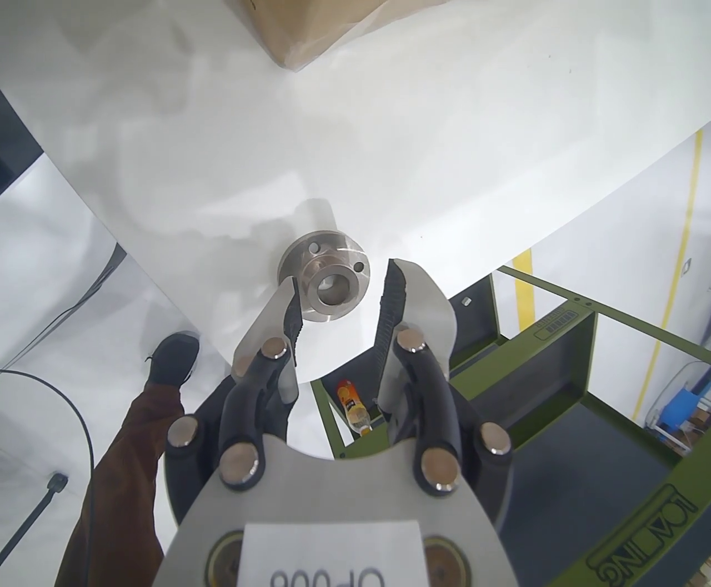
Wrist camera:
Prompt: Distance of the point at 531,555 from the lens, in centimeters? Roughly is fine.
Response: Approx. 50 centimeters.

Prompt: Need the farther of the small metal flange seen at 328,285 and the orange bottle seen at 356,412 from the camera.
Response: The orange bottle.

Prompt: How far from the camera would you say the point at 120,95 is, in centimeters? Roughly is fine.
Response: Approx. 11 centimeters.

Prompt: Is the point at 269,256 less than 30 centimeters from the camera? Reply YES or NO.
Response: YES.

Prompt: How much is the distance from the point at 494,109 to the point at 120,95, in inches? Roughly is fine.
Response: Approx. 8 inches.

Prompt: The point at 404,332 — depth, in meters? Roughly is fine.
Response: Approx. 0.09 meters.

